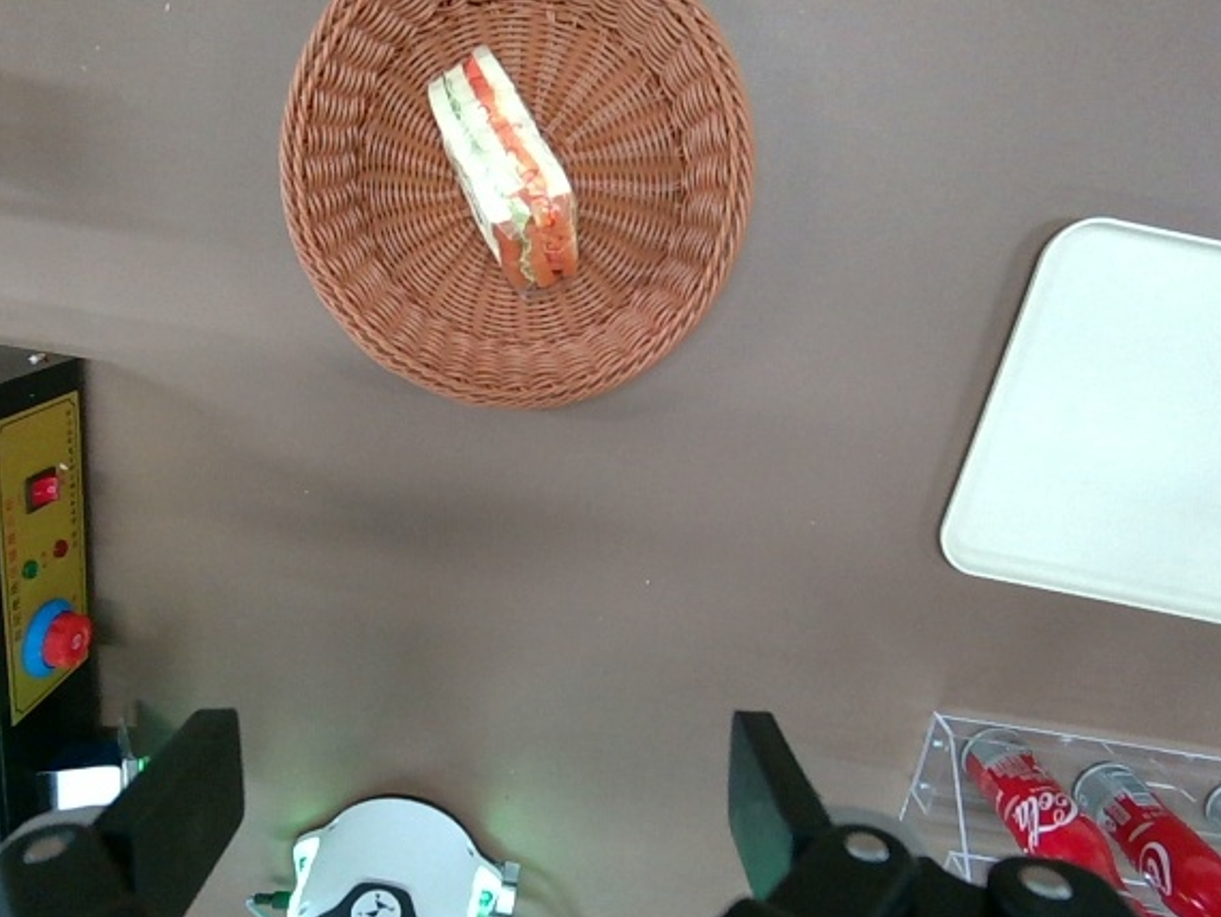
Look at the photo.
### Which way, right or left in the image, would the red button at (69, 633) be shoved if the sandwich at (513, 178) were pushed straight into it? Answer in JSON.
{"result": "left"}

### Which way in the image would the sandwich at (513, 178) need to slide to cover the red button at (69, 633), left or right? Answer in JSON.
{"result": "left"}

